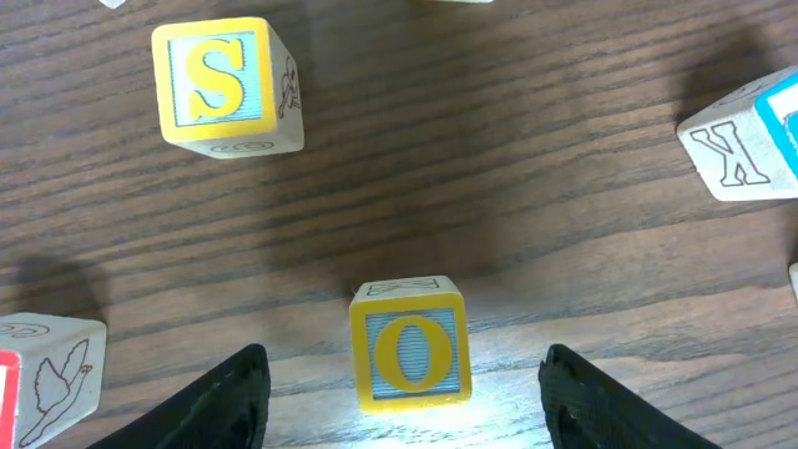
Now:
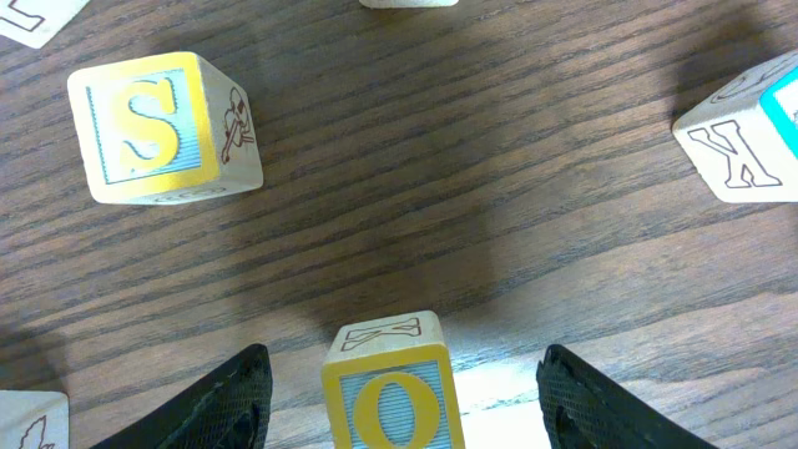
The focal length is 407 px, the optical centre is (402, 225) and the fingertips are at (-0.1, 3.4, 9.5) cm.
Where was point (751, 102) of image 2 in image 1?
[747, 106]
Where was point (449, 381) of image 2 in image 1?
[462, 328]
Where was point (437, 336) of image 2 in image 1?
[453, 289]
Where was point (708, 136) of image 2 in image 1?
[708, 137]
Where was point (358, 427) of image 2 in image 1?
[378, 362]
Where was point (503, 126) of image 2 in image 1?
[524, 115]
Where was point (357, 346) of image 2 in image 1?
[381, 293]
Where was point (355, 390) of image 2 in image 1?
[378, 328]
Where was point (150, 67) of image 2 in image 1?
[225, 28]
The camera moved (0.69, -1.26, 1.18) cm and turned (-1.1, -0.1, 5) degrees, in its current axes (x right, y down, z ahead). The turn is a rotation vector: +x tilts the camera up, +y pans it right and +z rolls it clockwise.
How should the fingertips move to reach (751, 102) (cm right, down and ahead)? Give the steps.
Same point in image 1: (747, 106)
Lens distortion: small
Without the rotation = (747, 106) rotated by (1.1, 0.1, -5) degrees = (738, 67)
Shift in y = 67 − 102 = -35 px
Pixels from centre = 67 − 225 = -158 px
Depth = (focal length × move down − pixels from centre × move ahead) / shift = (407 × (-1.26) − (-158) × 1.18) / (-35) = (-512.82 − (-186.44)) / (-35) = -326.38 / (-35) = 9.3 cm
Right of the camera = (x − centre x) × depth / focal length = (751 − 402) × 9.3 / 407 = 8.0 cm
Down from the camera = (y − centre y) × depth / focal length = (102 − 225) × 9.3 / 407 = -2.8 cm
Offset = (right, down, depth) − fingertips = (8.0, -2.8, 9.3) − (-0.1, 3.4, 9.5) = (8.1, -6.2, -0.2) cm
Is that point where the fingertips would close? no
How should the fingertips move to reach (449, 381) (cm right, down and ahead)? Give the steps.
Same point in image 1: (462, 328)
Lens distortion: small
Without the rotation = (462, 328) rotated by (1.1, 0.1, -5) degrees = (471, 314)
Shift in y = 314 − 381 = -67 px
Pixels from centre = 314 − 225 = 89 px
Depth = (focal length × move down − pixels from centre × move ahead) / shift = (407 × (-1.26) − 89 × 1.18) / (-67) = (-512.82 − 105.02) / (-67) = -617.84 / (-67) = 9.2 cm
Right of the camera = (x − centre x) × depth / focal length = (449 − 402) × 9.2 / 407 = 1.1 cm
Down from the camera = (y − centre y) × depth / focal length = (381 − 225) × 9.2 / 407 = 3.5 cm
Offset = (right, down, depth) − fingertips = (1.1, 3.5, 9.2) − (-0.1, 3.4, 9.5) = (1.2, 0.1, -0.3) cm
Is that point where the fingertips would close? yes
